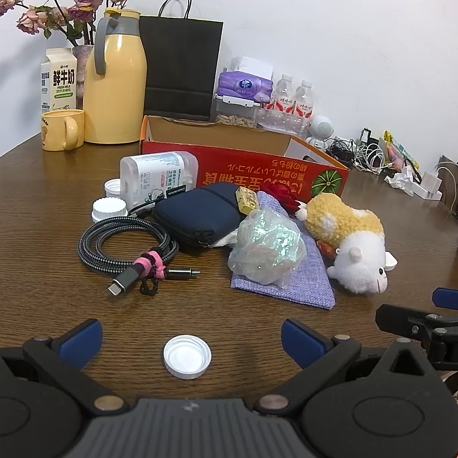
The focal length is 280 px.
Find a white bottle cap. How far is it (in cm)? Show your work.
Location: (186, 354)
Edge pixels: (163, 356), (211, 356)
Apparent size = 211 - 163 = 48 px
Actual size ≈ 3.1 cm
Depth = focal length * actual size / apparent size = 280 * 3.1 / 48 = 18.1 cm
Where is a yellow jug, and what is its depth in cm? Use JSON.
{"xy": [115, 68], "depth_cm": 46.8}
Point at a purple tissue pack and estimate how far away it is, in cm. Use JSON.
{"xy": [235, 83], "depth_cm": 60.8}
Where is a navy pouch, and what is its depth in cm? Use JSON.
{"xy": [199, 216], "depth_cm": 26.3}
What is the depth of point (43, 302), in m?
0.198
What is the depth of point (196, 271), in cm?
23.7
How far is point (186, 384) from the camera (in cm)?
16.3
